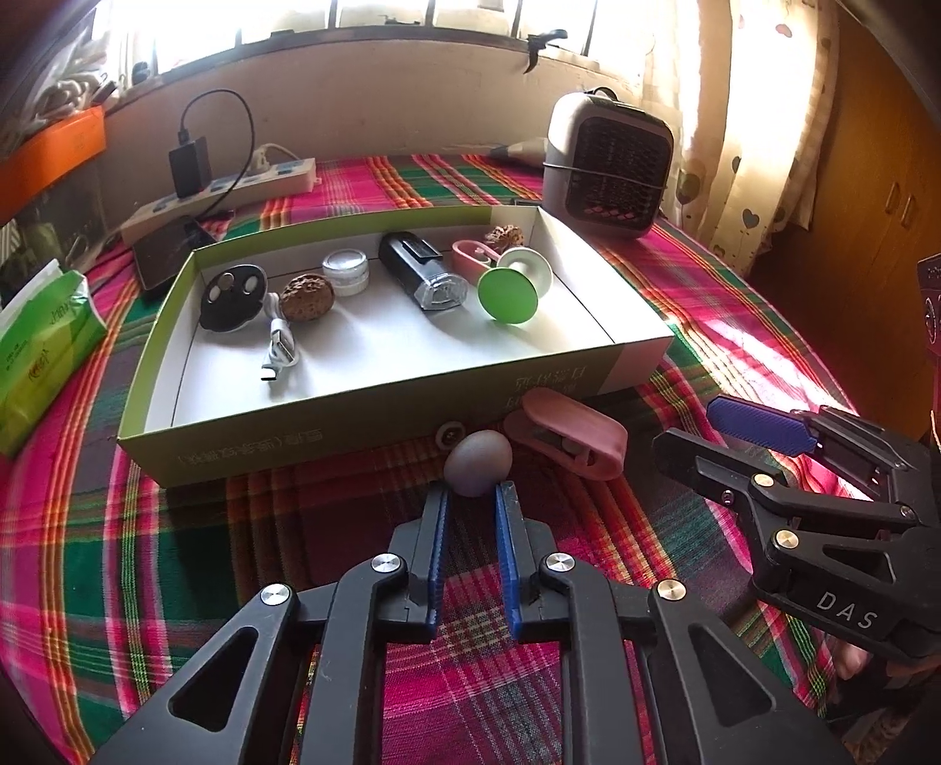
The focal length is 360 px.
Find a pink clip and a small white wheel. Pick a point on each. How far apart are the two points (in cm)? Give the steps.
Pink clip: at (576, 436), depth ~ 12.6 cm
Small white wheel: at (446, 436), depth ~ 14.2 cm
Difference in the image plane ~ 4.8 cm
Depth difference = 14.2 - 12.6 = 1.6 cm
Distance = sqrt(difference in the image plane**2 + depth difference**2) = sqrt(4.8**2 + 1.6**2) = 5.1 cm
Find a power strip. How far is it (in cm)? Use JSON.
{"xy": [295, 176], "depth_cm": 29.8}
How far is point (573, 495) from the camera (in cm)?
13.6
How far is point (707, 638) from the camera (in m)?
0.05
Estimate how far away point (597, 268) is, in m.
0.20
